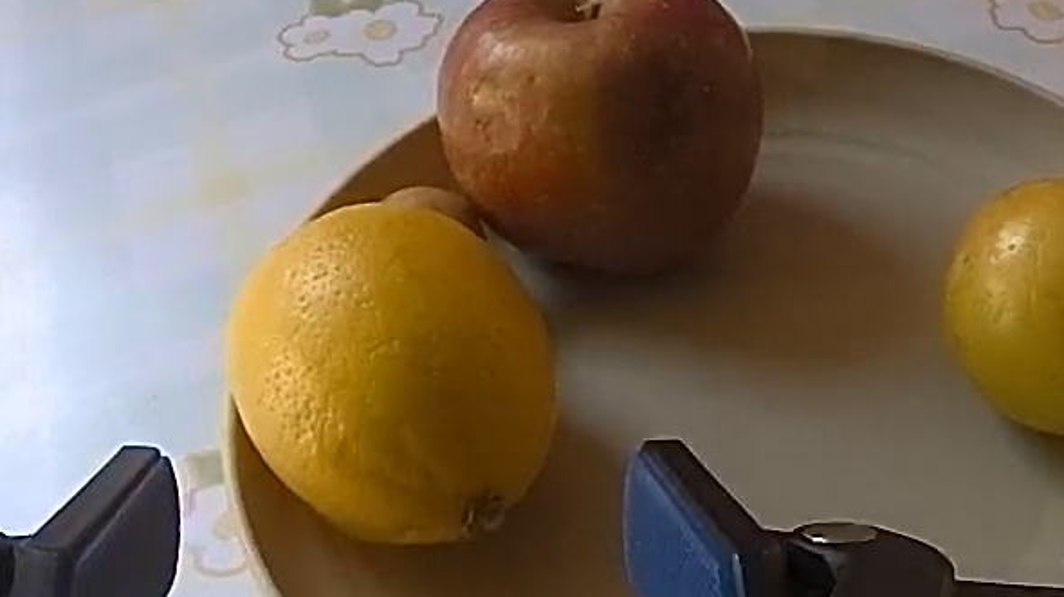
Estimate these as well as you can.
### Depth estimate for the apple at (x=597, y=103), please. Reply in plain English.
About 0.251 metres.

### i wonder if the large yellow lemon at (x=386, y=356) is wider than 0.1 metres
nope

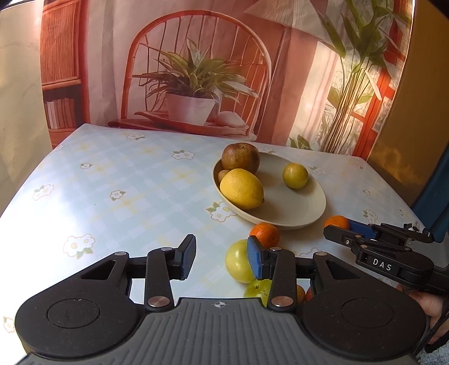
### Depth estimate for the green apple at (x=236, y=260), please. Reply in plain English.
About 0.203 metres.

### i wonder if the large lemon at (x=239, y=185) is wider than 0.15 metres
nope

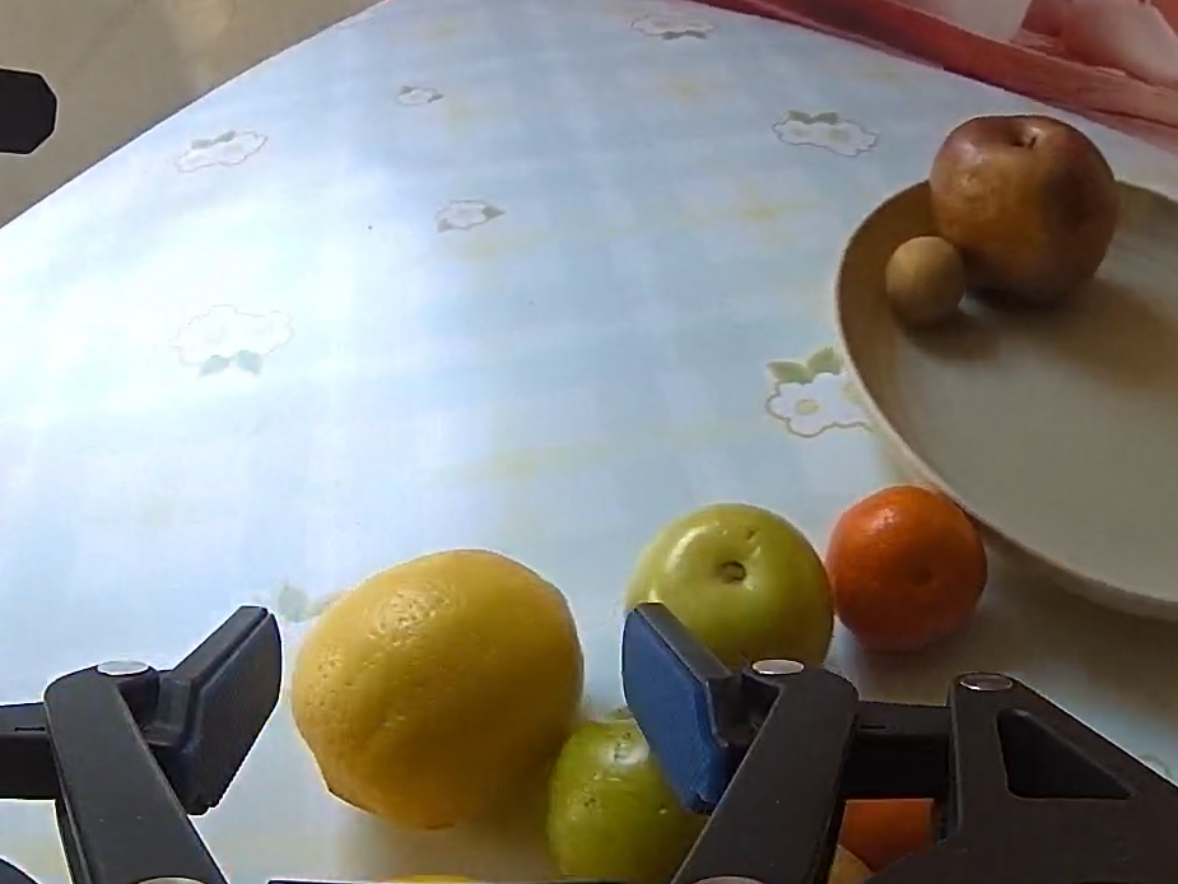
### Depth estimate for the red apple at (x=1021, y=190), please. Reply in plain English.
About 0.250 metres.

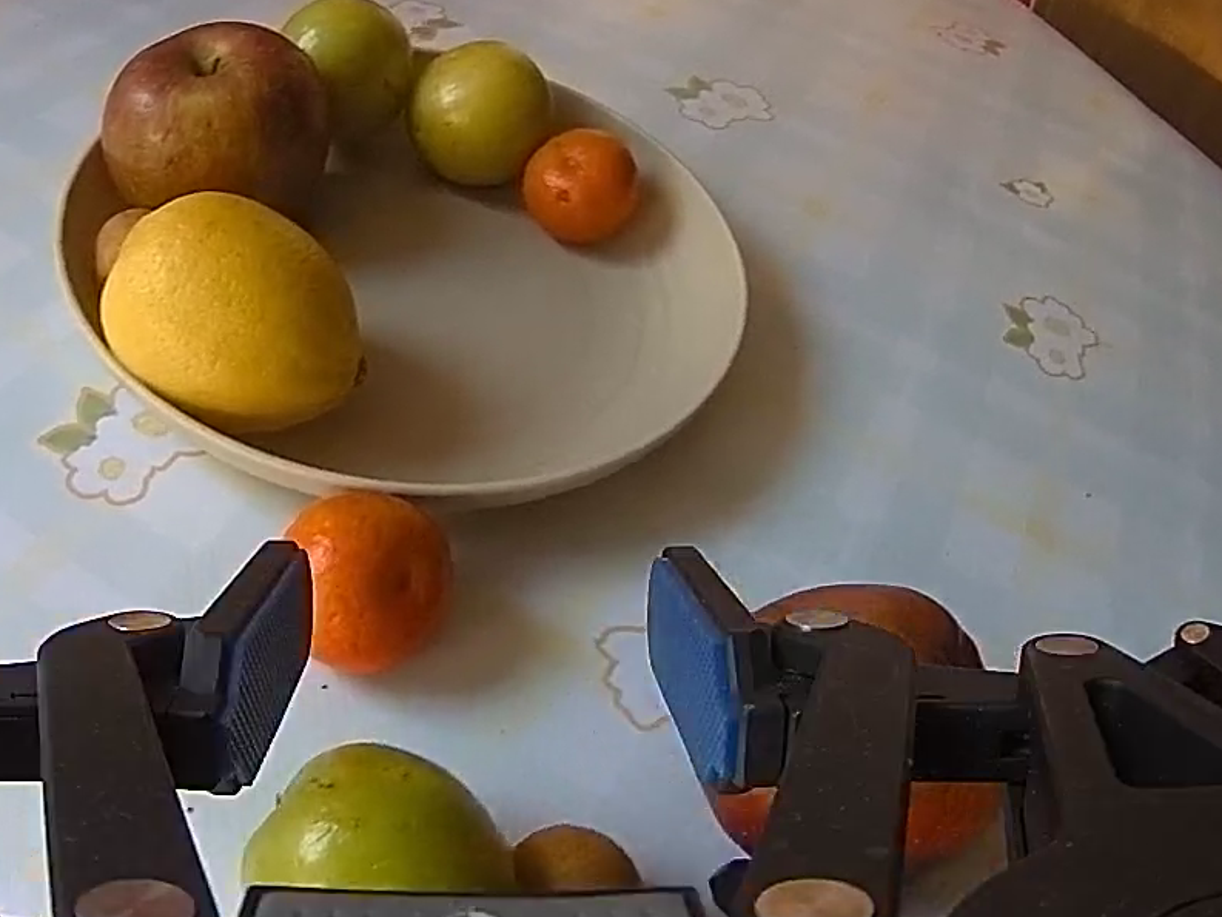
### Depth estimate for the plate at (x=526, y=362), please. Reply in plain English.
About 0.319 metres.

